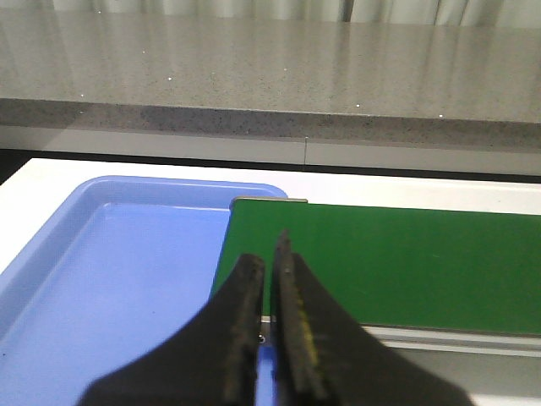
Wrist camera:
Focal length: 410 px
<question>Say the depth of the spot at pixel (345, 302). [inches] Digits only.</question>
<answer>13.0</answer>
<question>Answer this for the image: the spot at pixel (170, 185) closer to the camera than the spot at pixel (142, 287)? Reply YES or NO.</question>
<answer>NO.</answer>
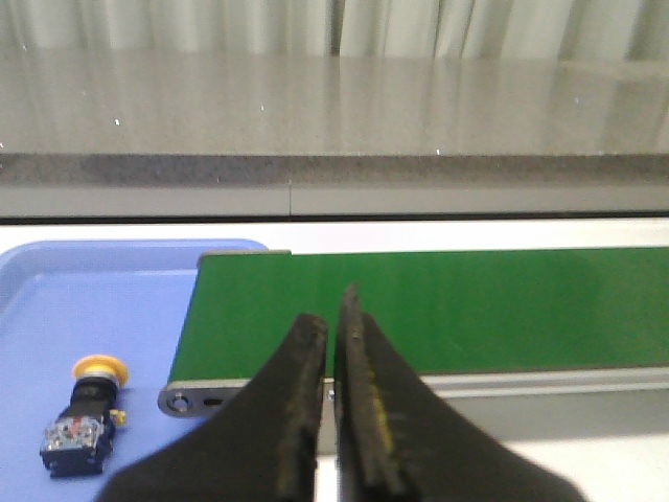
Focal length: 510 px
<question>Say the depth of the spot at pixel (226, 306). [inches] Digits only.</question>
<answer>15.4</answer>
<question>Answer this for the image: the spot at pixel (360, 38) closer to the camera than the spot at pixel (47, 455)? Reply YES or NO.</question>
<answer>NO.</answer>
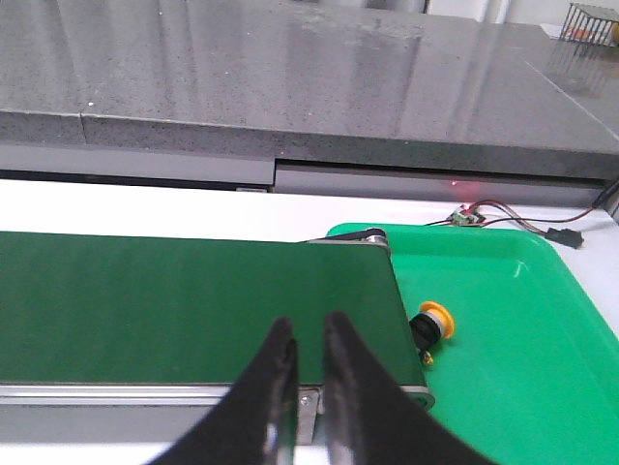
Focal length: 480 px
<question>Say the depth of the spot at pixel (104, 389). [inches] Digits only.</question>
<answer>12.3</answer>
